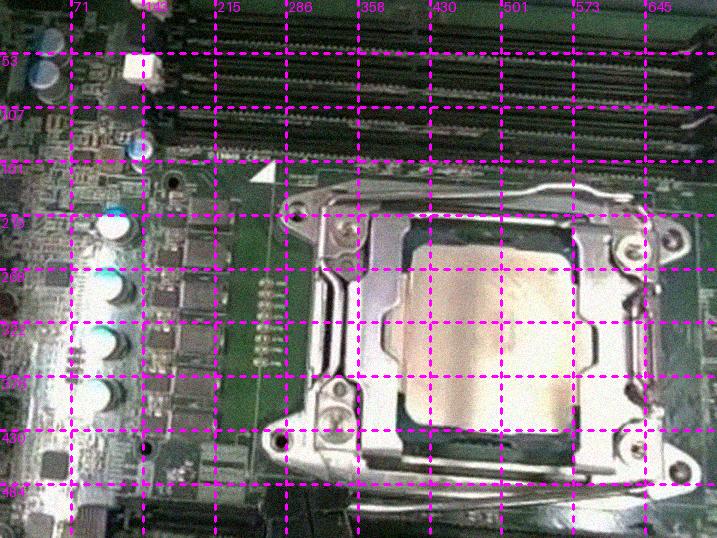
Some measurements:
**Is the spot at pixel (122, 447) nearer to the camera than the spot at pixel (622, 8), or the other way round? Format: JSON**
{"estimate": "spot at pixel (122, 447)"}

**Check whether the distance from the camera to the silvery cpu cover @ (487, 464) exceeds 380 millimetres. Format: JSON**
{"estimate": false}

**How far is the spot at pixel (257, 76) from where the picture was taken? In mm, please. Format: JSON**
{"estimate_mm": 194}

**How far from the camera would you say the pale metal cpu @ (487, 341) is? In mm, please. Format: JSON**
{"estimate_mm": 183}

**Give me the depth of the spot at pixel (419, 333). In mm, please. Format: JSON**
{"estimate_mm": 182}

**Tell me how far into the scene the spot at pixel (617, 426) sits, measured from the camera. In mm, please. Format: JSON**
{"estimate_mm": 185}

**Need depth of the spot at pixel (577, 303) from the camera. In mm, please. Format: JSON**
{"estimate_mm": 188}

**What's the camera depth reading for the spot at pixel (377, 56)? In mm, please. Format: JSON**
{"estimate_mm": 196}

